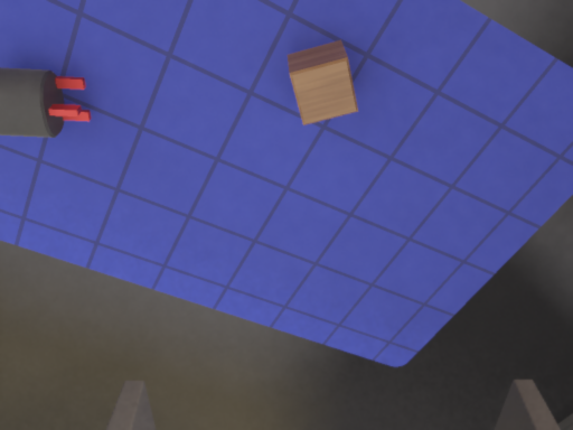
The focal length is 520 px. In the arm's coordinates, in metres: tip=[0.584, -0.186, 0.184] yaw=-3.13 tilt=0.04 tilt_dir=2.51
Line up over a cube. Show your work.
Cube: pixel (322, 82)
Spot straight below the gripper: (287, 59)
Error right in the picture ≈ 0.020 m
Error up in the picture ≈ -0.002 m
Picture right, in the arm's axes = (cos(yaw), sin(yaw)) = (cos(-3.13), sin(-3.13)) = (-1.000, -0.012)
Picture up, in the arm's axes = (-sin(yaw), cos(yaw)) = (0.012, -1.000)
Move = error right × picture right + error up × picture up = 0.020 × (-1.000, -0.012) + (-0.002) × (0.012, -1.000) = (-0.020, 0.002) m
Target = tip + move = (0.584, -0.186) + (-0.020, 0.002) = (0.564, -0.184) m
Distance to move = √((-0.020)² + 0.002²) = 0.02010 m
Lined up already (within 0.02 m)? 0.02010 ≥ 0.02, so no
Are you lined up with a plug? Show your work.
Plug: pixel (37, 102)
Spot straight below the gripper: (287, 59)
Error right in the picture ≈ -0.149 m
Error up in the picture ≈ -0.012 m
Picture right, in the arm's axes = (cos(yaw), sin(yaw)) = (cos(-3.13), sin(-3.13)) = (-1.000, -0.012)
Picture up, in the arm's axes = (-sin(yaw), cos(yaw)) = (0.012, -1.000)
Move = error right × picture right + error up × picture up = -0.149 × (-1.000, -0.012) + (-0.012) × (0.012, -1.000) = (0.149, 0.014) m
Target = tip + move = (0.584, -0.186) + (0.149, 0.014) = (0.733, -0.172) m
Distance to move = √(0.149² + 0.014²) = 0.150 m
Lined up (within 0.02 m)? 0.150 ≥ 0.02, so no
